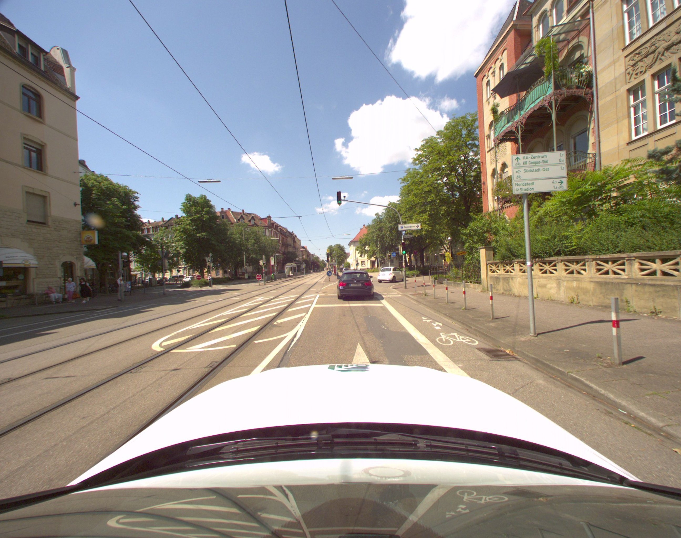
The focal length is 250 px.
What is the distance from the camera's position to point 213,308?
35.9ft

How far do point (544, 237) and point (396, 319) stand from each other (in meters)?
5.86

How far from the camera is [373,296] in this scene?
1218cm

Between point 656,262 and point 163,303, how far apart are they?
20.5m

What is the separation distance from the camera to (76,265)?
1901 cm

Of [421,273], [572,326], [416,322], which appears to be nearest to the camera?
[572,326]

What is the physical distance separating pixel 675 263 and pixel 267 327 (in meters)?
9.08

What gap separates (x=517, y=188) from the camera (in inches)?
195

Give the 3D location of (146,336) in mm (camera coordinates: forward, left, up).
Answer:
(6308, 4907, -1682)

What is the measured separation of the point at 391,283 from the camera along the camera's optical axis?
2282cm

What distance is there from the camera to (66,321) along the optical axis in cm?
1078

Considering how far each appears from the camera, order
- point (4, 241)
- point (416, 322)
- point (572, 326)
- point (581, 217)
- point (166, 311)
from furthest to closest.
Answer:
point (4, 241) > point (166, 311) > point (581, 217) > point (416, 322) > point (572, 326)

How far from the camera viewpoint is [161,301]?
17471 mm

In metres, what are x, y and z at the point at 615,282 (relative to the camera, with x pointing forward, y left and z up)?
(6.35, -6.73, -0.36)

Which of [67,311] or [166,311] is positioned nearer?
[166,311]

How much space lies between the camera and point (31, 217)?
16.5 meters

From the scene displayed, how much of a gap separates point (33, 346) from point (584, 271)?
14468 mm

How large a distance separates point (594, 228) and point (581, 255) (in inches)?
58.9

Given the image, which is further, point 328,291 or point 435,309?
point 328,291

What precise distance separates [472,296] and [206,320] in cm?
993

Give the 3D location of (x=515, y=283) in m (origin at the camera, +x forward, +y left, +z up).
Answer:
(9.84, -6.56, -0.61)

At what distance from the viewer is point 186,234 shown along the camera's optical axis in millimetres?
35478
